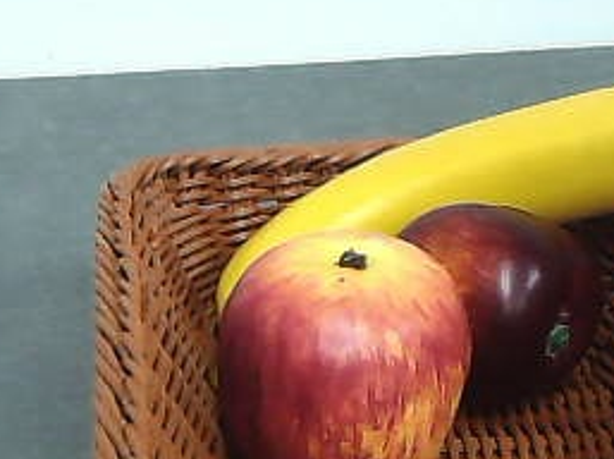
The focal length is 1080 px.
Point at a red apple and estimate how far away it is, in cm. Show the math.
Location: (347, 335)
Edge pixels: (218, 365), (467, 365)
Apparent span = 467 - 218 = 249 px
Physical span: about 6.7 cm
Distance = focal length * physical span / apparent span = 1080 * 6.7 / 249 = 29.1 cm
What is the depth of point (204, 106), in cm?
64.5
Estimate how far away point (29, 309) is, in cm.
43.6
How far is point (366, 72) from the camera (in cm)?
69.2
